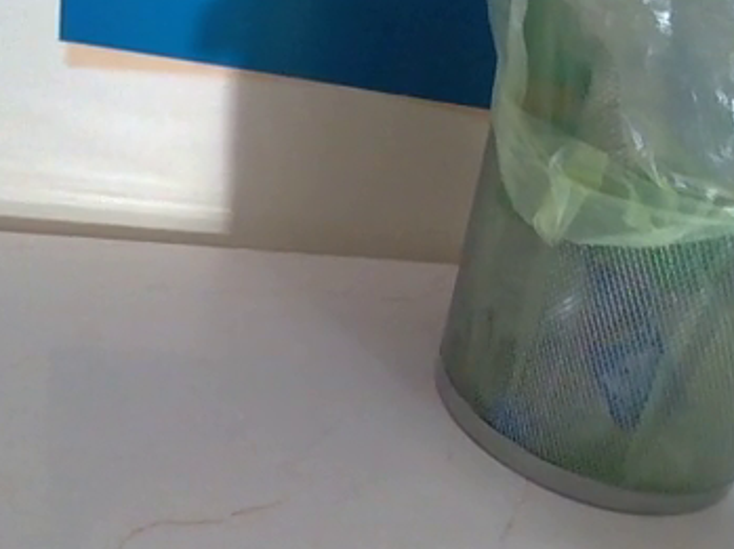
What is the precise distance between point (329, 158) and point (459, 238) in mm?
143

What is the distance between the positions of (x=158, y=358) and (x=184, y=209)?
189mm

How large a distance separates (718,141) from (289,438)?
0.874ft

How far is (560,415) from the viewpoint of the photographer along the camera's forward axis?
437 mm

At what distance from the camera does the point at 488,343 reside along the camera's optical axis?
467 millimetres

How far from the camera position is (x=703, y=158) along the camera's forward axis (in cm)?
33.7

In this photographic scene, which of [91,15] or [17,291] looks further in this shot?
[91,15]

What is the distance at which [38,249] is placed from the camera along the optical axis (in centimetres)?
58.7

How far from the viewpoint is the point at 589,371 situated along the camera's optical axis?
0.42 metres

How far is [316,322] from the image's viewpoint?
1.883ft

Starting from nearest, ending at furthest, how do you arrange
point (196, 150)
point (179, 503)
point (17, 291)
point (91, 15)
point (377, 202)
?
point (179, 503) → point (17, 291) → point (91, 15) → point (196, 150) → point (377, 202)

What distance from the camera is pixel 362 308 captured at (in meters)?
0.61

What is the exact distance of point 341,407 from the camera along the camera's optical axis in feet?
1.62

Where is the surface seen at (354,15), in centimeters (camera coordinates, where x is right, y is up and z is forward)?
(-0.8, 18.8, 62.2)

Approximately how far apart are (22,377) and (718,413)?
0.38 m

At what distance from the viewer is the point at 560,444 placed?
444mm

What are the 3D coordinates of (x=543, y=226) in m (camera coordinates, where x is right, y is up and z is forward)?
(0.084, 0.023, 0.389)

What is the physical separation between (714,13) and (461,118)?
14.83 inches

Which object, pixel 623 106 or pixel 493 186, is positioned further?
pixel 493 186

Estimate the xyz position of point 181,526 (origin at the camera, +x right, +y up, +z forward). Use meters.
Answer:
(-0.086, -0.117, 0.382)

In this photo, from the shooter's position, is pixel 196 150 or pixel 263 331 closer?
pixel 263 331

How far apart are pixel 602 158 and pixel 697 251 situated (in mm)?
66

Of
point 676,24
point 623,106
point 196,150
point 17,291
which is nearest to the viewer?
point 676,24
